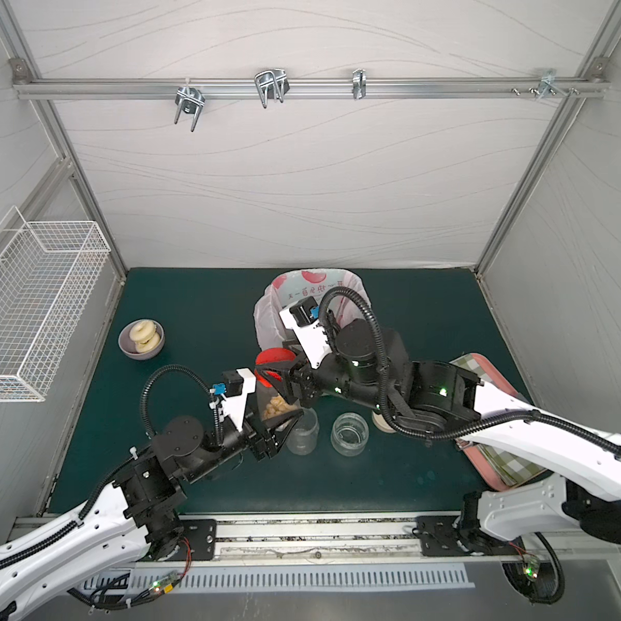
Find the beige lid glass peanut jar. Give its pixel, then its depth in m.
(350, 433), 0.893 m
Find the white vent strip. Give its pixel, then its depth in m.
(400, 577), 0.714 m
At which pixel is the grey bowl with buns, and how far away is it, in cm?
(142, 339), 98.3 cm
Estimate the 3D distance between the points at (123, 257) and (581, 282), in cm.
125.5
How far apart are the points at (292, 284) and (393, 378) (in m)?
0.474
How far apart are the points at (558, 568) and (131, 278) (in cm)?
128.3
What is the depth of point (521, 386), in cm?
98.6
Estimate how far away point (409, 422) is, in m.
0.440
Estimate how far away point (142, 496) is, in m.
0.536
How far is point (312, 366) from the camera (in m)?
0.516
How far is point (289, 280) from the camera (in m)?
0.877
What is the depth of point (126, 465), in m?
0.578
